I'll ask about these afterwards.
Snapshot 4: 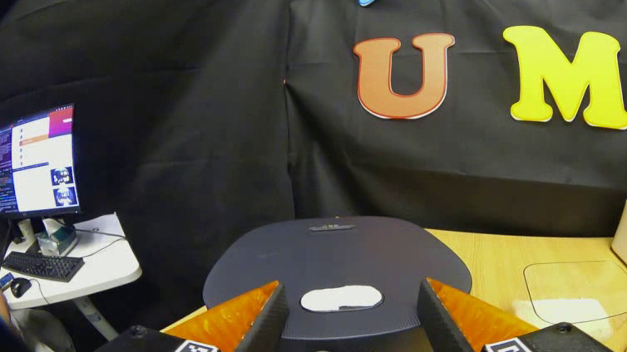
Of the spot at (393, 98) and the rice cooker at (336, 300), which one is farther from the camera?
spot at (393, 98)
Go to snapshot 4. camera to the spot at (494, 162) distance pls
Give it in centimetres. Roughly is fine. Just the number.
54
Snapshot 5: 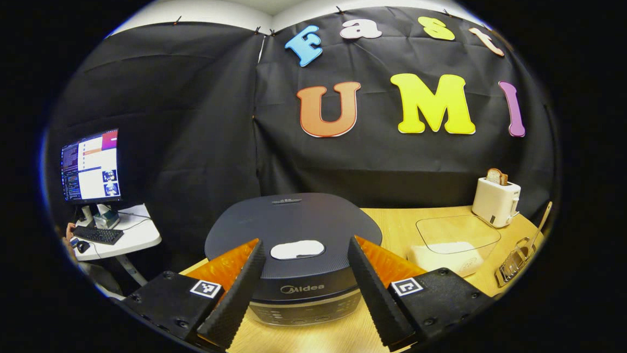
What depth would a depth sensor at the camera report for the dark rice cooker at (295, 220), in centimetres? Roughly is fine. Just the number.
21
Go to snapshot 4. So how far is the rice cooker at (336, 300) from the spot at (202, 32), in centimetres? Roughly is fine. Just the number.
93
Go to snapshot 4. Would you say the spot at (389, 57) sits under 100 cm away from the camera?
Yes
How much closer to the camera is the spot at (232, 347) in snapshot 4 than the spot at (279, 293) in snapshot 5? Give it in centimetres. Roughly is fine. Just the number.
3
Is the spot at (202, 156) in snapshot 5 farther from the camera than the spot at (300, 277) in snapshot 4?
Yes
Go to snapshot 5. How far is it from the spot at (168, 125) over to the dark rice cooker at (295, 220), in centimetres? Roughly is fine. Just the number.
79
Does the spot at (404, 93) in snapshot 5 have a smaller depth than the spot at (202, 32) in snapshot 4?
Yes
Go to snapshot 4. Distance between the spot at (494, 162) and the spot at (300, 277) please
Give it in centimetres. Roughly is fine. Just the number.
57
